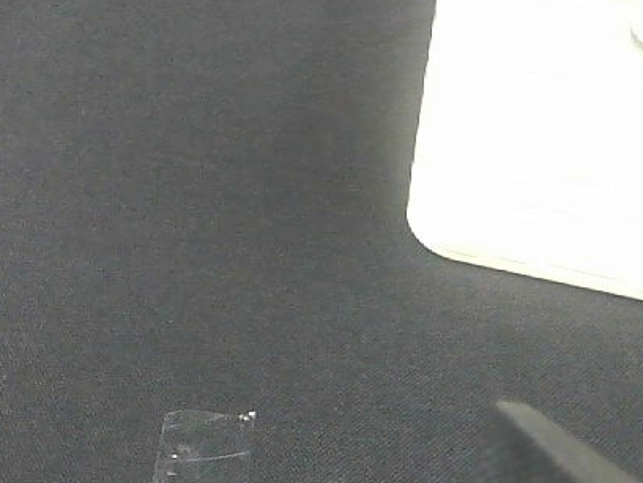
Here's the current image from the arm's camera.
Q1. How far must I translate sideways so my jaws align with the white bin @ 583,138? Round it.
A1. 0.16 meters right

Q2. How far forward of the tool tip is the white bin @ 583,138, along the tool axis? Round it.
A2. approximately 0.25 meters

